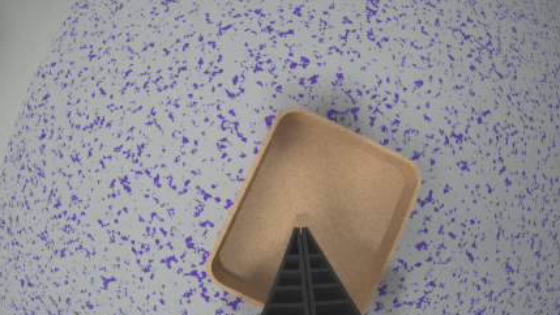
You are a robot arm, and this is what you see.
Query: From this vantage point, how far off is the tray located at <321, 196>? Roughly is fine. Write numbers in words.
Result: fifteen centimetres
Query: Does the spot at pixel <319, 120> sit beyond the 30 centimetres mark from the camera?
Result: no
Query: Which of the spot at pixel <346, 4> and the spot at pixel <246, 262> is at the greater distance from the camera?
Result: the spot at pixel <346, 4>
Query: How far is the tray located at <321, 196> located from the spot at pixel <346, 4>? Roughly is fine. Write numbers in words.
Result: thirteen centimetres
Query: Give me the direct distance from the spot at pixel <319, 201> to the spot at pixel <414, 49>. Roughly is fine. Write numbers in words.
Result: twelve centimetres
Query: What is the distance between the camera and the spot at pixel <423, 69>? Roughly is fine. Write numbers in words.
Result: seventeen centimetres
